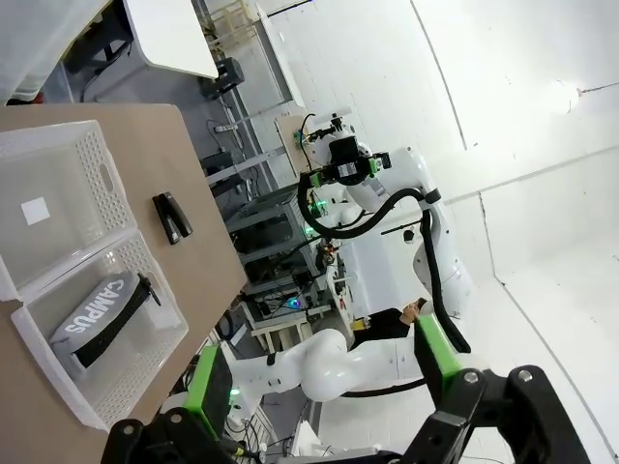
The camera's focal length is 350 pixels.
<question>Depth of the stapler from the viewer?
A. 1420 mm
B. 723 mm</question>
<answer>B</answer>
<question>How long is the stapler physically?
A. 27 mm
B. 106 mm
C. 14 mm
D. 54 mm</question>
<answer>B</answer>
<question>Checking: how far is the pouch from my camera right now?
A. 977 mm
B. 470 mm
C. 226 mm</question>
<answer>B</answer>
